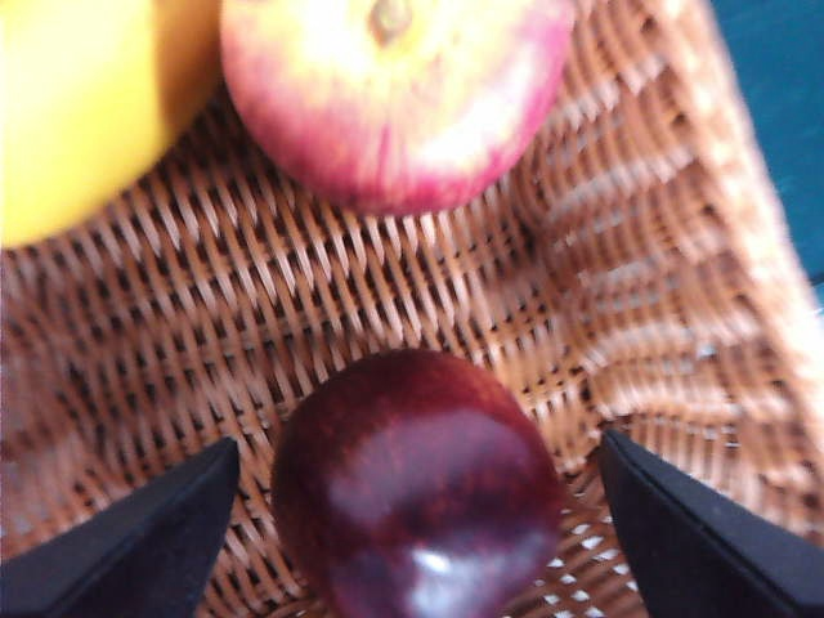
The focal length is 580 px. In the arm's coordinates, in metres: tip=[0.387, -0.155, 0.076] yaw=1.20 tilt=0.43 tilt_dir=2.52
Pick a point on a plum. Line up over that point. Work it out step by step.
Plum: pixel (419, 484)
Going straight down, the gripper lands at: (426, 450)
Gap right in the image ≈ -0.003 m
Gap up in the image ≈ -0.002 m
Image right, in the arm's axes = (cos(yaw), sin(yaw)) = (cos(1.20), sin(1.20)) = (0.362, 0.932)
Image up, in the arm's axes = (-sin(yaw), cos(yaw)) = (-0.932, 0.362)
Move = gap right × image right + gap up × image up = -0.003 × (0.362, 0.932) + (-0.002) × (-0.932, 0.362) = (0.001, -0.004) m
Target = tip + move = (0.387, -0.155) + (0.001, -0.004) = (0.388, -0.159) m
Distance to move = √(0.001² + (-0.004)²) = 0.004 m
Already lined up (within 0.02 m)? 0.004 < 0.02, so yes
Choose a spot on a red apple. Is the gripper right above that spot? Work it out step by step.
Red apple: pixel (394, 97)
Going straight down, the gripper lands at: (426, 450)
Gap right in the image ≈ -0.008 m
Gap up in the image ≈ 0.065 m
Image right, in the arm's axes = (cos(yaw), sin(yaw)) = (cos(1.20), sin(1.20)) = (0.362, 0.932)
Image up, in the arm's axes = (-sin(yaw), cos(yaw)) = (-0.932, 0.362)
Move = gap right × image right + gap up × image up = -0.008 × (0.362, 0.932) + 0.065 × (-0.932, 0.362) = (-0.063, 0.016) m
Target = tip + move = (0.387, -0.155) + (-0.063, 0.016) = (0.324, -0.139) m
Distance to move = √((-0.063)² + 0.016²) = 0.065 m
Lined up (within 0.02 m)? 0.065 ≥ 0.02, so no
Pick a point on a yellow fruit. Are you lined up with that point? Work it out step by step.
Yellow fruit: pixel (77, 111)
Going straight down, the gripper lands at: (426, 450)
Gap right in the image ≈ -0.065 m
Gap up in the image ≈ 0.065 m
Image right, in the arm's axes = (cos(yaw), sin(yaw)) = (cos(1.20), sin(1.20)) = (0.362, 0.932)
Image up, in the arm's axes = (-sin(yaw), cos(yaw)) = (-0.932, 0.362)
Move = gap right × image right + gap up × image up = -0.065 × (0.362, 0.932) + 0.065 × (-0.932, 0.362) = (-0.084, -0.037) m
Target = tip + move = (0.387, -0.155) + (-0.084, -0.037) = (0.303, -0.192) m
Distance to move = √((-0.084)² + (-0.037)²) = 0.092 m
Lined up (within 0.02 m)? 0.092 ≥ 0.02, so no
